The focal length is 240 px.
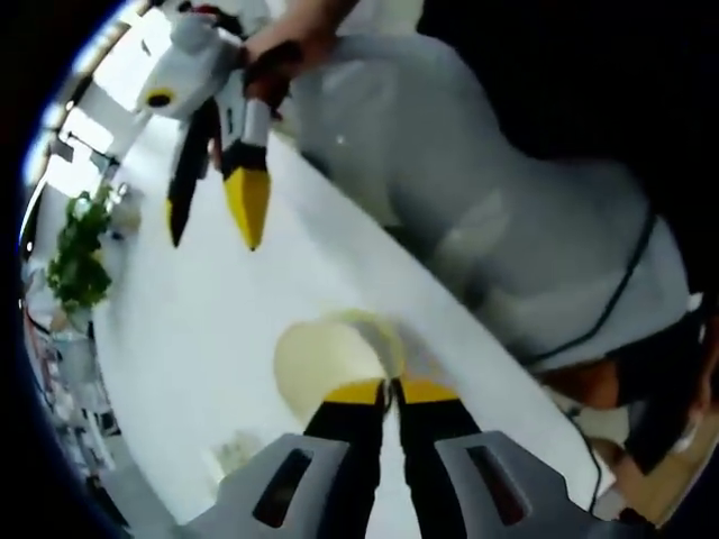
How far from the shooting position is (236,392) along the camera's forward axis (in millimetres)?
241

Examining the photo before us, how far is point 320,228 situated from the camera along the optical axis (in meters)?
0.26

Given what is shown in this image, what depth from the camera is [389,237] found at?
0.805ft

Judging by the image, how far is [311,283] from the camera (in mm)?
249

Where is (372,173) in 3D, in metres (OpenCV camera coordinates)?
(-0.015, -0.119, 0.258)

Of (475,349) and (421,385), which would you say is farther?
(475,349)

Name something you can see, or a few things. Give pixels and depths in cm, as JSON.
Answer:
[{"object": "paper cup", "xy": [327, 359], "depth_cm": 11.3}]

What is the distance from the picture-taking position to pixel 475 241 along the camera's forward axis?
21.0cm

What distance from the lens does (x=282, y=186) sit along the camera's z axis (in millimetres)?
282

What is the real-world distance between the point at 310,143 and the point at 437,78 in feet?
0.65

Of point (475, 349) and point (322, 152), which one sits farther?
point (322, 152)

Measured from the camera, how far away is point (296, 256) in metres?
0.26

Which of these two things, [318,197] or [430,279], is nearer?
[430,279]

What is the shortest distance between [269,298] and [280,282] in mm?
24

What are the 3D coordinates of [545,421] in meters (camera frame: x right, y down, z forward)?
(0.175, 0.158, 0.181)

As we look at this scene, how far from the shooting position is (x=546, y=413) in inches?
7.20

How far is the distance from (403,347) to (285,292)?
14.2 centimetres

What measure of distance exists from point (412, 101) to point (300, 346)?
0.21 metres
